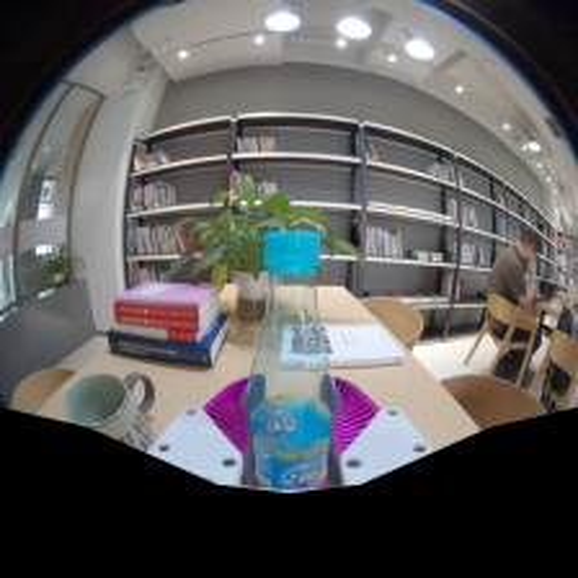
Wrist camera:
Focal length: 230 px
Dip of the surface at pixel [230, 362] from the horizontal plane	0 deg
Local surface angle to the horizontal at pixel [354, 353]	3 deg
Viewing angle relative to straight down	77 deg
